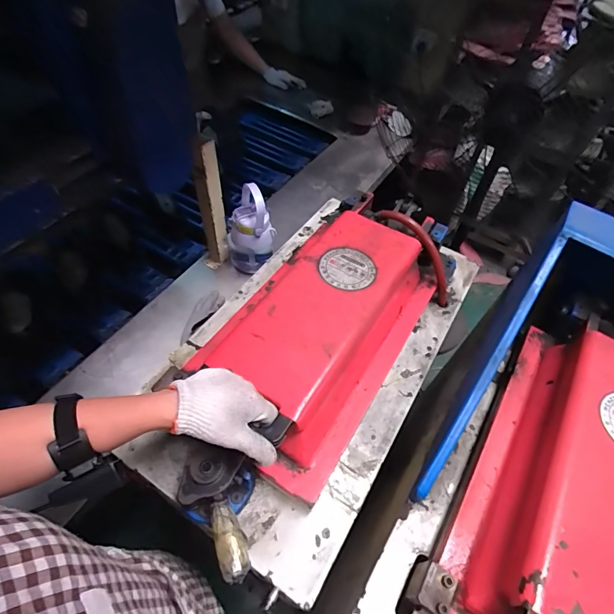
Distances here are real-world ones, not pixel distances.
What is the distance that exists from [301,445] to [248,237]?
53.6 cm

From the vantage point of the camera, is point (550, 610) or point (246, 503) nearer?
point (550, 610)

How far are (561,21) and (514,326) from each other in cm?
162.8

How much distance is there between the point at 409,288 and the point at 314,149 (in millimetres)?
895

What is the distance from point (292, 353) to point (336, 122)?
119.4 centimetres

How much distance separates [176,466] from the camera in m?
0.579

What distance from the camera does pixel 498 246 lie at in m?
2.053

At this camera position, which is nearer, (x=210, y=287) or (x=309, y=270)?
(x=309, y=270)

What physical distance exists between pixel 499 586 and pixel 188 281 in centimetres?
86.5

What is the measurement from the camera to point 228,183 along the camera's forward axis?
4.154 ft

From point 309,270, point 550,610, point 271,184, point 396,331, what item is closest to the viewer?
point 550,610

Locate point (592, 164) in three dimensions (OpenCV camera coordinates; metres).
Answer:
(1.527, -0.764, 2.066)

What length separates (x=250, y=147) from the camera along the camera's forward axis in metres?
1.343

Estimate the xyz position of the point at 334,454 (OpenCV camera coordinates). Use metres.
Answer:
(0.039, 0.212, 0.556)

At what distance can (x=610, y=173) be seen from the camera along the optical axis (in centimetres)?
201.2

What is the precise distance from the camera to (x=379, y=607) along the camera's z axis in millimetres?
491

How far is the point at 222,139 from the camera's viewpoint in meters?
1.273

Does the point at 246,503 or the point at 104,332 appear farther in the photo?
the point at 104,332

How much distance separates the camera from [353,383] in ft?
1.990

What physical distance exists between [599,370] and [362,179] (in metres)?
0.913

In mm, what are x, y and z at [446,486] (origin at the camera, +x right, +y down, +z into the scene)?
(211, 272, 586)

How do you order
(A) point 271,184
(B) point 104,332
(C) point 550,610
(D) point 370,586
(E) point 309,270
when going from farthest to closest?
(A) point 271,184, (B) point 104,332, (E) point 309,270, (D) point 370,586, (C) point 550,610

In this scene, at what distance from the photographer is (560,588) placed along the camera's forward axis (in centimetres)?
40.6
